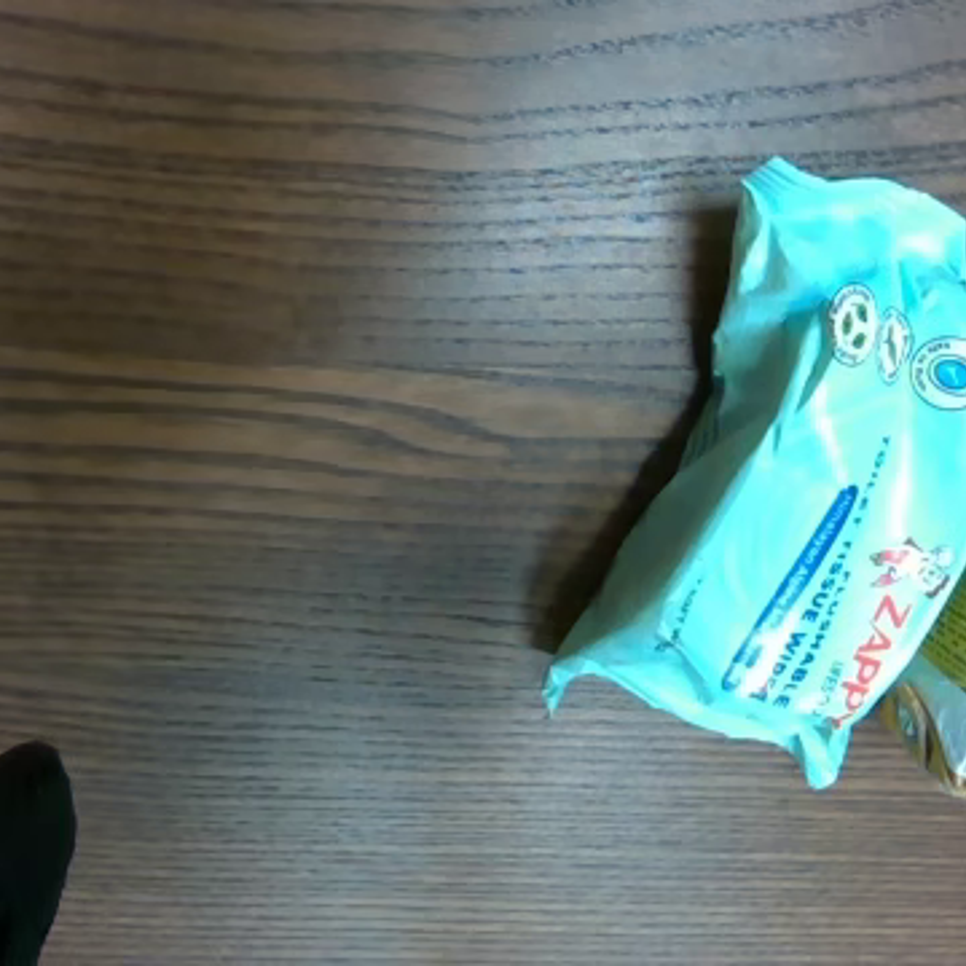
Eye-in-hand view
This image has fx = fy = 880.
What move in the plane at right angles to the fingers makes the tool tip face the teal packet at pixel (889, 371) head-on? Measure in mm. Positive means right and down.
=> (+70, -21)
What distance along the pointing axis separates the jaws from the teal packet? Measure in mm.
=> 82
